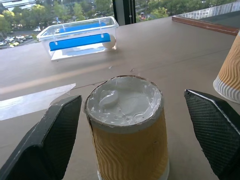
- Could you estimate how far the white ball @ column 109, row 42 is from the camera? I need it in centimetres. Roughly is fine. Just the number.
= 39
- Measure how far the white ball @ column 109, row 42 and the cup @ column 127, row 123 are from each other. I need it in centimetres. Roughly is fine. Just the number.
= 34
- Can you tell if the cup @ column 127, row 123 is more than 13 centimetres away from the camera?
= no
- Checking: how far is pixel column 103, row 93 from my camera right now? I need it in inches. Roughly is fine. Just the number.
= 4
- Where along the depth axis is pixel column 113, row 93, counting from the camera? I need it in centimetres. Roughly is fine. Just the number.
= 10
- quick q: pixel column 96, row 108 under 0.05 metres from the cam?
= no
